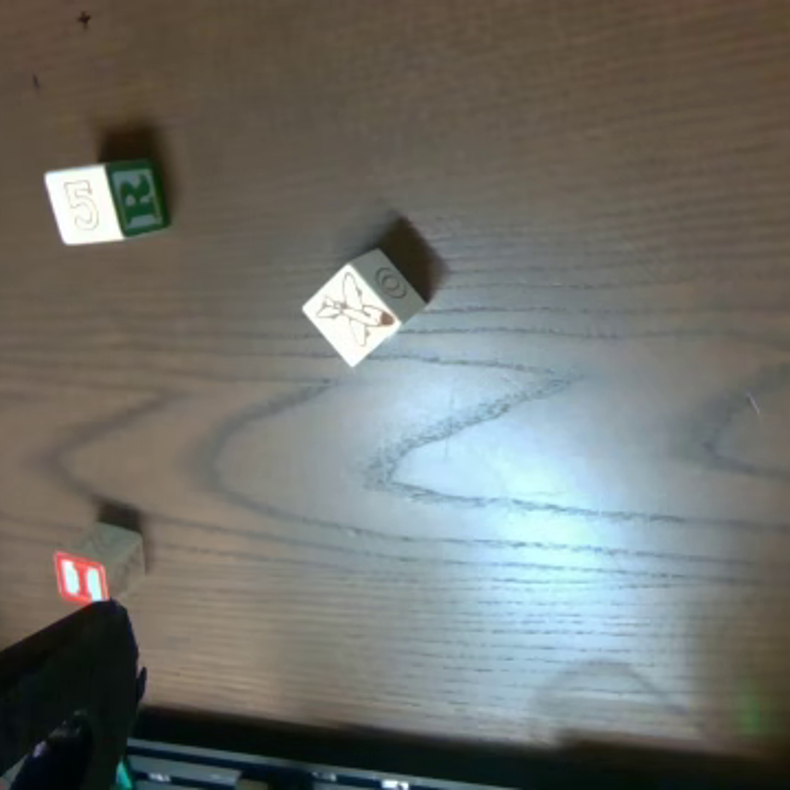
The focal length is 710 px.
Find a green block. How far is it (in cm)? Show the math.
Position in the image: (134, 178)
Edge pixels: (131, 161), (145, 232)
Size in pixels = √((145 - 131)² + (232 - 161)²) = 72 px
True size ≈ 2.9 cm
Depth = focal length × true size / size in pixels = 710 × 2.9 / 72 = 28.6 cm
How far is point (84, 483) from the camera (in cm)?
38.0
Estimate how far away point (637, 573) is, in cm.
30.9
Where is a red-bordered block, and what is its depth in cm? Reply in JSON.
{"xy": [80, 573], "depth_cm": 36.1}
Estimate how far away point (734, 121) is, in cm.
23.8
